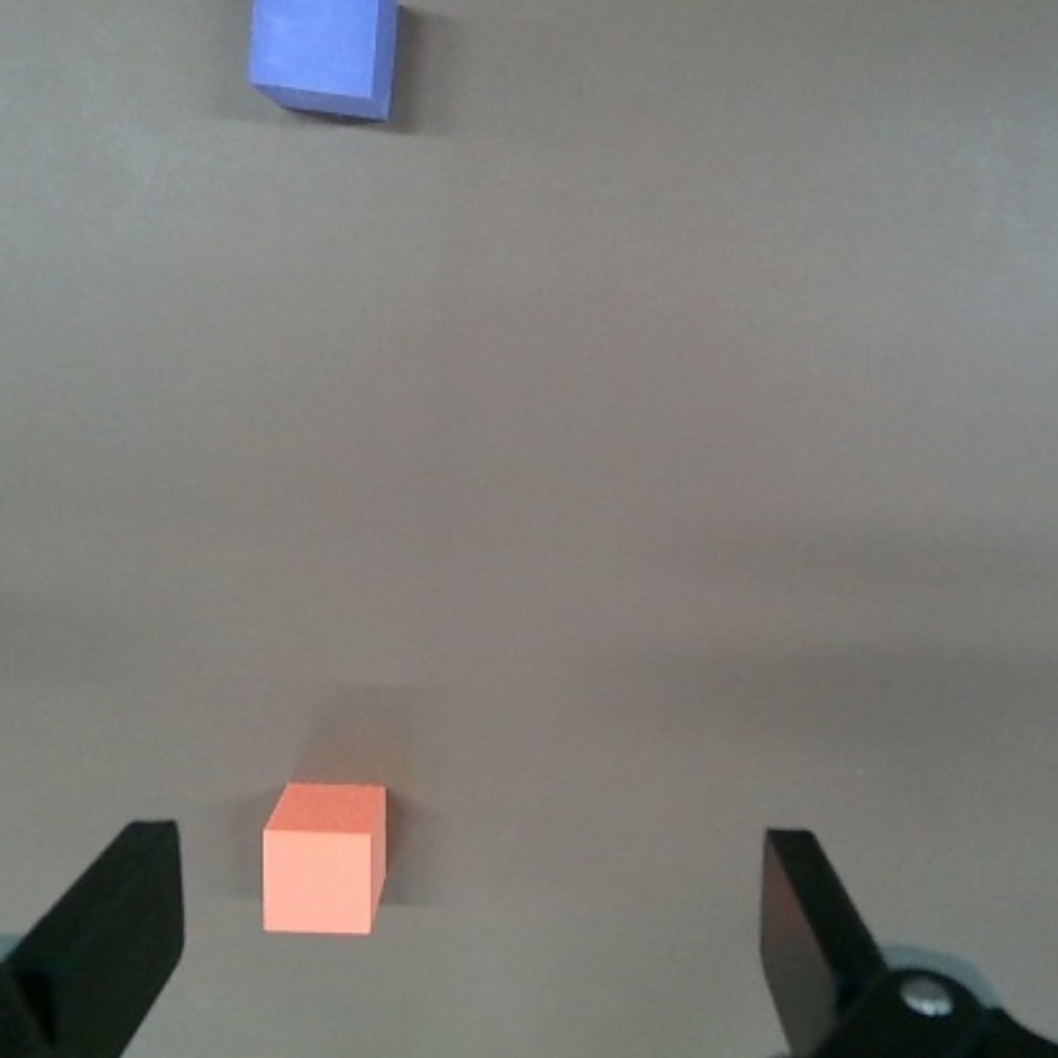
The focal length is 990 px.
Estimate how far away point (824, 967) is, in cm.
11.5
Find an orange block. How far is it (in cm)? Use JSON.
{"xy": [325, 829], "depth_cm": 56.3}
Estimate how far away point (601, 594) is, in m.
0.59
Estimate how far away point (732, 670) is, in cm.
60.0
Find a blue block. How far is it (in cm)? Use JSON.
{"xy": [325, 11], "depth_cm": 46.8}
